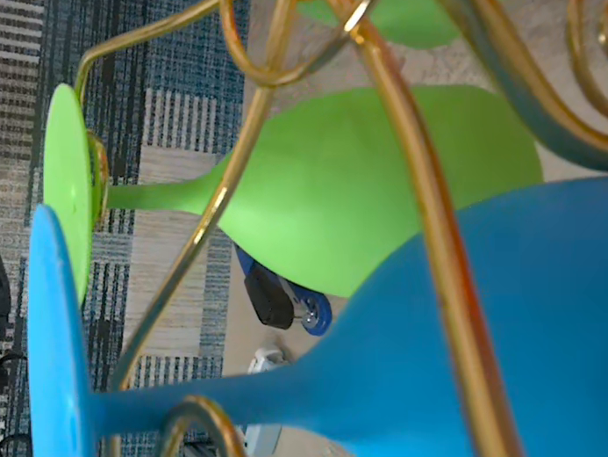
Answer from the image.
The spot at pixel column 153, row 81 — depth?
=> 0.741 metres
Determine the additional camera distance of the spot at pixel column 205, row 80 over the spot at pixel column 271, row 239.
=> 0.546 metres
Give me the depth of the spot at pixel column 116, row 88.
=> 0.710 metres
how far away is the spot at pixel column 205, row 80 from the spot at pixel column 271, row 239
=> 0.588 metres
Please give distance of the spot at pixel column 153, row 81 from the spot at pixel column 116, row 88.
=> 0.053 metres
